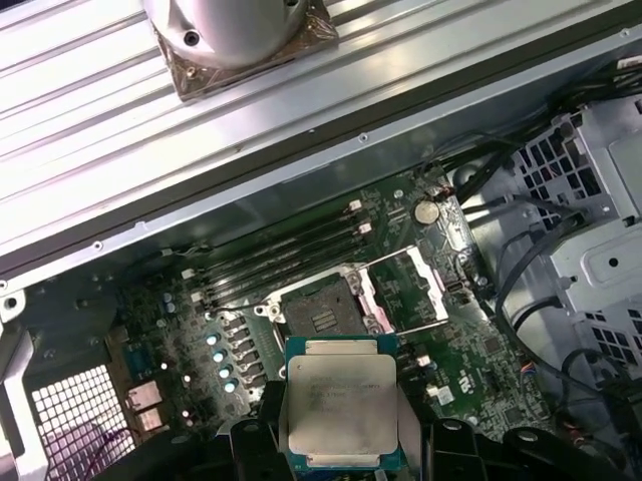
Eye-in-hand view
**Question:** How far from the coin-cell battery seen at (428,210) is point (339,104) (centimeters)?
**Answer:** 13 centimeters.

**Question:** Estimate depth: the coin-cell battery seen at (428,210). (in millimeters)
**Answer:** 332 millimeters.

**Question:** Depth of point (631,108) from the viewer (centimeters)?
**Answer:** 26 centimeters.

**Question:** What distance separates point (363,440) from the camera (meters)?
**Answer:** 0.15 meters.

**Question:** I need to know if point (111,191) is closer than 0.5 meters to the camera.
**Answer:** Yes.

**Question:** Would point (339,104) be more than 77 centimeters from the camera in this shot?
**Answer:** No.

